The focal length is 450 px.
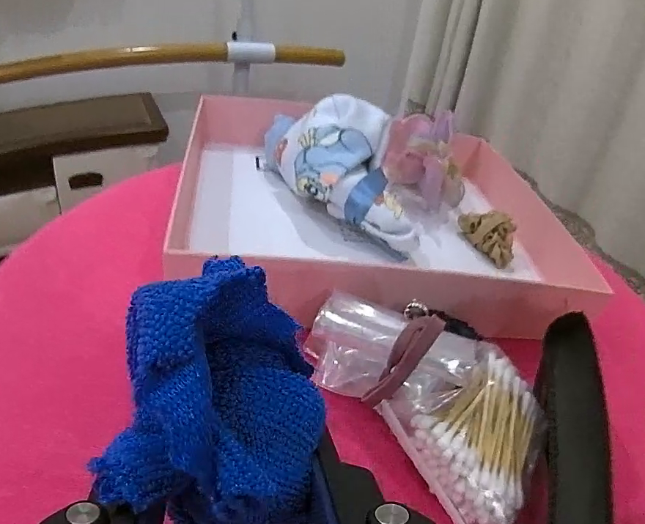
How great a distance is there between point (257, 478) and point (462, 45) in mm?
1583

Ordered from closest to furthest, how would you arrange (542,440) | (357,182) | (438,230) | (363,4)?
(542,440) → (357,182) → (438,230) → (363,4)

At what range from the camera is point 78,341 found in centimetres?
22.2

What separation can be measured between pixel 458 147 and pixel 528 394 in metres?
0.320

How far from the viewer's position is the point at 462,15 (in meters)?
1.324

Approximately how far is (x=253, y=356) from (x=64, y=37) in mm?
1498

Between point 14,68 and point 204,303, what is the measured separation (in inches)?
45.42

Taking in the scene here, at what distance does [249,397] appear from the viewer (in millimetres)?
95

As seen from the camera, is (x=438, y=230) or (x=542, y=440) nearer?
(x=542, y=440)

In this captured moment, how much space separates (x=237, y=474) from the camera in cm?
8.0

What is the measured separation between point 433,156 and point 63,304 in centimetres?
31.8

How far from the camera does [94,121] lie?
3.810ft

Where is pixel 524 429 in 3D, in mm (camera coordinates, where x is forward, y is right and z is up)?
(209, 106, -80)

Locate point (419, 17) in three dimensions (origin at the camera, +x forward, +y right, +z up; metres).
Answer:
(1.629, 0.426, 0.964)

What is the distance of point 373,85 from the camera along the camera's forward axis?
182.0cm

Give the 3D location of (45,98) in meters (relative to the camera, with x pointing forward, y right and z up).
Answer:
(1.234, -0.853, 0.558)

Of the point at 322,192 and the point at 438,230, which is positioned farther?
the point at 438,230

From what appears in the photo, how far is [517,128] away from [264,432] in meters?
1.444

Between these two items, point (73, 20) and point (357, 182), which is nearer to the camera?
point (357, 182)

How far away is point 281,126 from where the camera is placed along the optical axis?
37.4 centimetres

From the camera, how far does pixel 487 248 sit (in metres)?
0.365

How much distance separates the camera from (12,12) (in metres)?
1.023

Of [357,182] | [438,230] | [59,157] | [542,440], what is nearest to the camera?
[542,440]
